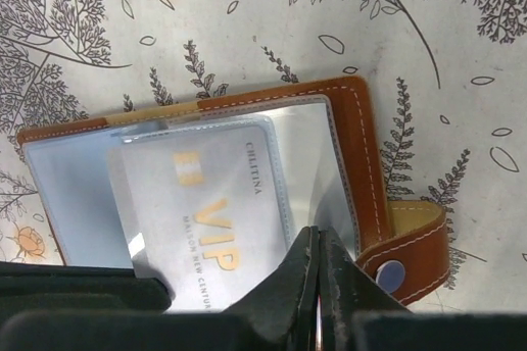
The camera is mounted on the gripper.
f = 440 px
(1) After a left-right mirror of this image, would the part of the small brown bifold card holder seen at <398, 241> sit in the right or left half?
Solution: Left
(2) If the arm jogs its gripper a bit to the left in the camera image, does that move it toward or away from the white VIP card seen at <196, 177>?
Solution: Toward
